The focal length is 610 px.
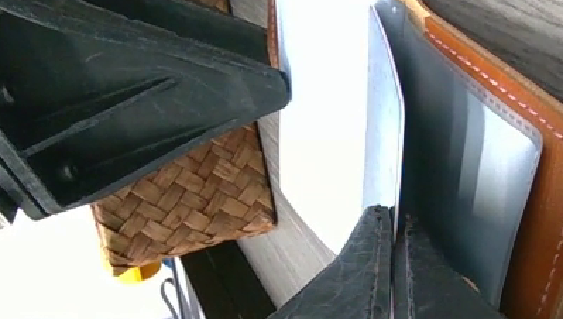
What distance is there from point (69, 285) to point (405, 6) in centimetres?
84.9

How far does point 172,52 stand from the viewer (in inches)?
7.61

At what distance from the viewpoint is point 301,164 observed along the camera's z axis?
216mm

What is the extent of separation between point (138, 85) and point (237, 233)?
5.05 inches

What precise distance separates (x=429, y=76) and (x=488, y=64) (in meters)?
0.021

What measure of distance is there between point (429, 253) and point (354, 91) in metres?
0.071

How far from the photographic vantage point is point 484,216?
0.371 feet

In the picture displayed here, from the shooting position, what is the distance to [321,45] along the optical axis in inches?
7.17

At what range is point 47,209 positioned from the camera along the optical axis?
0.672 feet

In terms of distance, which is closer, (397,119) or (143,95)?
(397,119)

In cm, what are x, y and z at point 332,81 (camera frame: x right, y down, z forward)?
(1.5, -2.3, 18.0)

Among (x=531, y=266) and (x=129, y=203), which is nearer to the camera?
(x=531, y=266)

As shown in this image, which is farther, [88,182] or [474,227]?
[88,182]

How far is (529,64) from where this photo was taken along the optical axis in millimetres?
112

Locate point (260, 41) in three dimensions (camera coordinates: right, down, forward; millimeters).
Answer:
(-6, -42, 224)

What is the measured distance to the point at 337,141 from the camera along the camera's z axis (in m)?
0.185

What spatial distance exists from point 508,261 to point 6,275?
856 millimetres

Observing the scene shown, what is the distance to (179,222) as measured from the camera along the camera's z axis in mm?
296

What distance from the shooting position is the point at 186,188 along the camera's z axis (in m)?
0.295

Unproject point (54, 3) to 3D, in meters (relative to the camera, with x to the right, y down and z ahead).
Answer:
(-0.060, -0.042, 0.179)

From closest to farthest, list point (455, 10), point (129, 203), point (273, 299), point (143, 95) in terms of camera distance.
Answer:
point (455, 10), point (143, 95), point (129, 203), point (273, 299)

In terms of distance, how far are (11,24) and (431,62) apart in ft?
0.390

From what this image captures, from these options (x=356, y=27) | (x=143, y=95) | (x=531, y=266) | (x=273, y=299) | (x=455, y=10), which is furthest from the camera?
(x=273, y=299)
